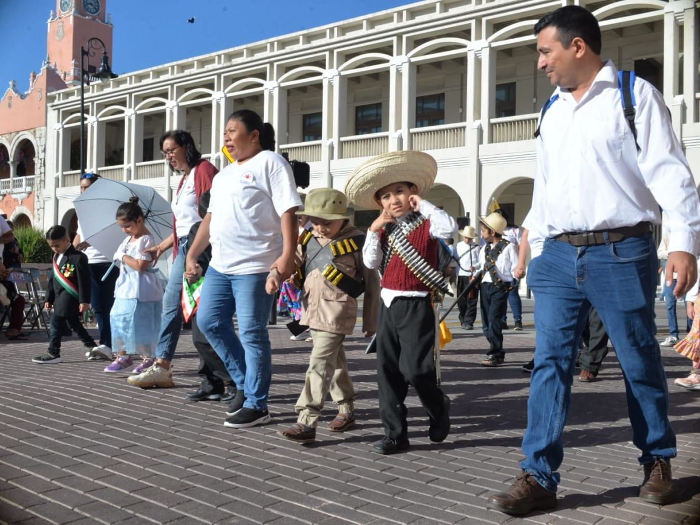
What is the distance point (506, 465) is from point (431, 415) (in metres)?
0.57

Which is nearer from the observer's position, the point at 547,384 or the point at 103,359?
the point at 547,384

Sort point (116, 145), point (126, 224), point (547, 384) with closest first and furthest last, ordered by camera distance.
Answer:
point (547, 384) < point (126, 224) < point (116, 145)

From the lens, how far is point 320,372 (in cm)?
454

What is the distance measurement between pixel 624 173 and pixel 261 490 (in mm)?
2198

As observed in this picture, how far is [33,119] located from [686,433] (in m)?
37.7

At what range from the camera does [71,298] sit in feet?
26.2

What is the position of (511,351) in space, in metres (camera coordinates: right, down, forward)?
(2.20, 1.22, 9.89)

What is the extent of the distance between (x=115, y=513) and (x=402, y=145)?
22.1 meters

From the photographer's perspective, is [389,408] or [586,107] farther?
[389,408]

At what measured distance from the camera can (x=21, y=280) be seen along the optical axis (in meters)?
11.3

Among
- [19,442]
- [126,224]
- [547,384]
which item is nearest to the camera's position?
[547,384]

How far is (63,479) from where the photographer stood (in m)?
3.42

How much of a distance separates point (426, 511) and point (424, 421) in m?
1.96

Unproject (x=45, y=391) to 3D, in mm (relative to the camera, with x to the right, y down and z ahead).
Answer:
(-2498, 1056, 5890)

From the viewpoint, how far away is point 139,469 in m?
3.66

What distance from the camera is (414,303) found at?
14.0 feet

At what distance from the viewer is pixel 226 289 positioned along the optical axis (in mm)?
5001

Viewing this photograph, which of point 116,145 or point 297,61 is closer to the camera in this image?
point 297,61

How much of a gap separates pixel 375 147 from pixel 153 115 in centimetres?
1411

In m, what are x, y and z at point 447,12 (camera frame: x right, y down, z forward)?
(3.10, -7.97, 23.08)

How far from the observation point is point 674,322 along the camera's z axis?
10.5 meters

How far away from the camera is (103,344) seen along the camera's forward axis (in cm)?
817
